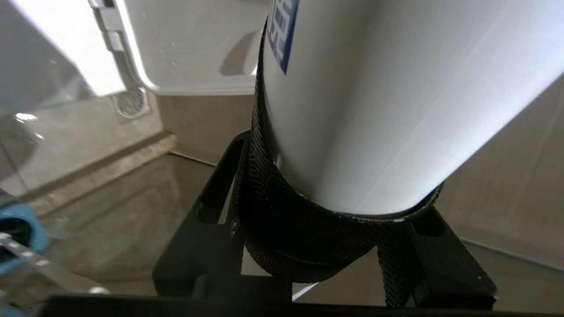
The distance from the camera to pixel x=456, y=271 is 2.7 inches.
Measured from the camera, the closer of pixel x=283, y=164 and pixel x=220, y=134 is pixel x=283, y=164.
The depth of pixel x=356, y=211 is 2.8 inches.
